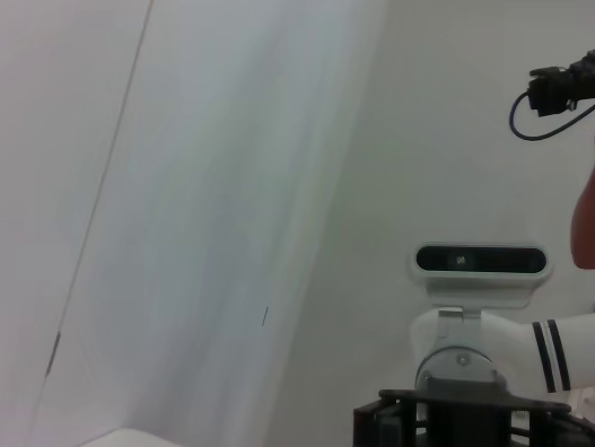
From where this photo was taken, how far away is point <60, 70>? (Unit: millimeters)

roughly 561 mm

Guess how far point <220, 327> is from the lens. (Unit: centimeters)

roughly 114.4 cm

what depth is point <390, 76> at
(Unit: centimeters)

roughly 169.2 cm

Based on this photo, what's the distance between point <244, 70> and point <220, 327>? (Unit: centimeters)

roughly 44.2 cm

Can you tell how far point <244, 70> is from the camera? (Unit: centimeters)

roughly 92.6 cm

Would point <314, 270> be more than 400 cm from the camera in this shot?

no

